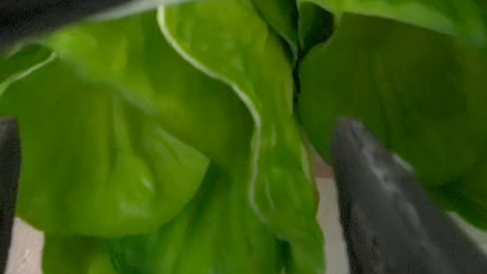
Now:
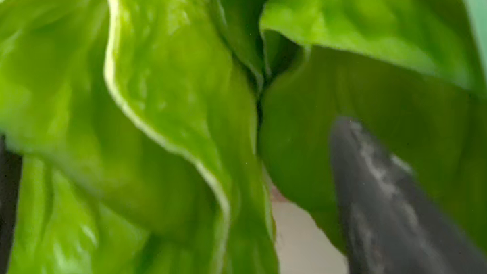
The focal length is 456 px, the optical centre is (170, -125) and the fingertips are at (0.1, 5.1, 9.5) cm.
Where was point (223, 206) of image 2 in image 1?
[257, 120]
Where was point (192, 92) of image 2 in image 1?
[230, 41]
